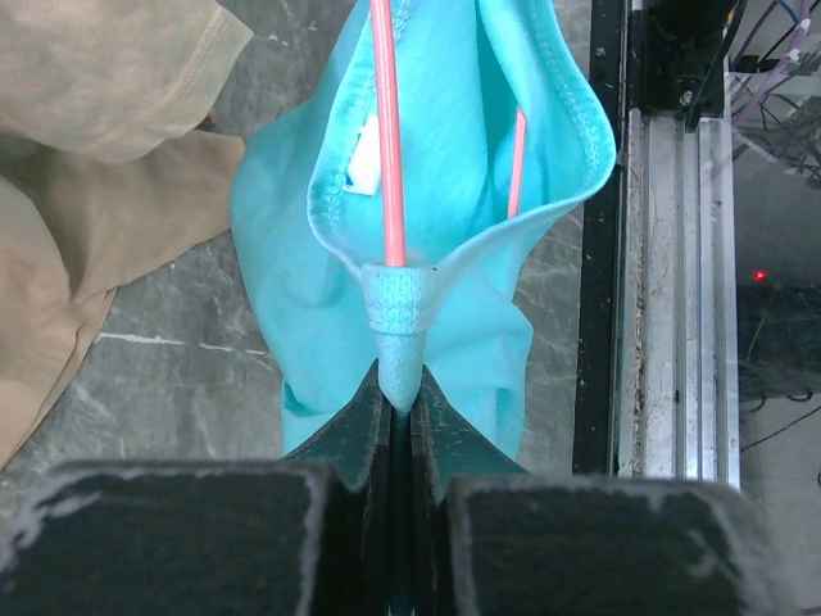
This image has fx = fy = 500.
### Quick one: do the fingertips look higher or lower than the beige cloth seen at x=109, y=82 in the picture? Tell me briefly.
In the picture, the fingertips appear lower than the beige cloth seen at x=109, y=82.

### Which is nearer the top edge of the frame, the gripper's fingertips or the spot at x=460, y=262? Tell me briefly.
The spot at x=460, y=262 is closer to the top edge than the gripper's fingertips.

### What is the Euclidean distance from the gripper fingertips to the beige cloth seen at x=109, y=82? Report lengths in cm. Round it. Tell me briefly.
It's 22 cm.

